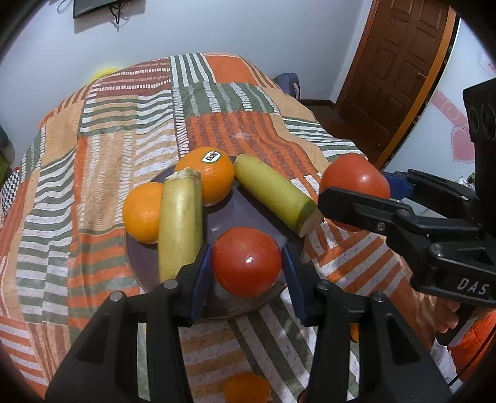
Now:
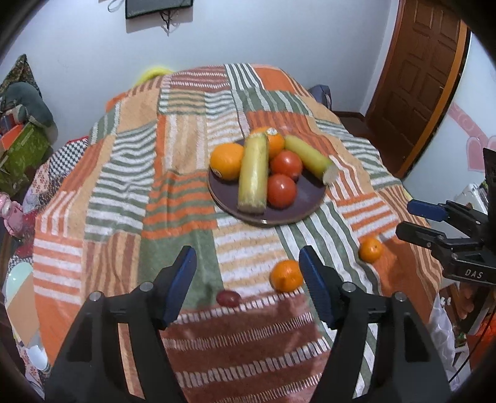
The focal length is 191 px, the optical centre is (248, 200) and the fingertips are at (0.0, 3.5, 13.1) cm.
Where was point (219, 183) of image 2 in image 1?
[141, 246]
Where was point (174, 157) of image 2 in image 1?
[86, 206]
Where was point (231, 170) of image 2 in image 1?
[147, 235]
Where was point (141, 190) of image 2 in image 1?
[59, 257]
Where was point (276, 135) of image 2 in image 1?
[221, 161]
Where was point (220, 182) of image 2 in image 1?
[142, 245]
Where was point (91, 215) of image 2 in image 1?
[21, 294]
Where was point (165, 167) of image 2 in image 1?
[79, 222]
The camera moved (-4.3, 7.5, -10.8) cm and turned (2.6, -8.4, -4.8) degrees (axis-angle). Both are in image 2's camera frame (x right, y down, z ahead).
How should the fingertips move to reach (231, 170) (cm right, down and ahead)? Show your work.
In image 1: (147, 235)
Lens distortion: large, but it has little effect on this depth
Corrected for the turn = (147, 235) rotated by (-2.6, 8.4, 4.8) degrees = (177, 235)
Shift in y = 235 − 170 = 65 px
Pixels from centre = 235 − 200 = 35 px
Depth = (focal length × move down − pixels from centre × move ahead) ÷ shift = (191 × 7.5 − 35 × (-10.8)) ÷ 65 = (1432.5 − (-378)) ÷ 65 = 1810.5 ÷ 65 = 27.9 cm
Right of the camera = (x − centre x) × depth ÷ focal length = (231 − 248) × 27.9 ÷ 191 = -2.5 cm
Down from the camera = (y − centre y) × depth ÷ focal length = (170 − 200) × 27.9 ÷ 191 = -4.4 cm
From the fingertips = (right, down, depth) − fingertips = (-2.5, -4.4, 27.9) − (0.0, 3.5, 13.1) = (-2.5, -7.9, 14.8) cm
Would the fingertips close on that exact spot? no
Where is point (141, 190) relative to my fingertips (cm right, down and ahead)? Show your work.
In image 1: (59, 257)
Lens distortion: too large to triangulate
Depth by eye ≈ 27.3 cm
Right of the camera ≈ -17.2 cm
Down from the camera ≈ -1.6 cm
From the fingertips = (right, down, depth) − fingertips = (-17.2, -1.6, 27.3) − (0.0, 3.5, 13.1) = (-17.2, -5.1, 14.2) cm
Would the fingertips close on that exact spot? no
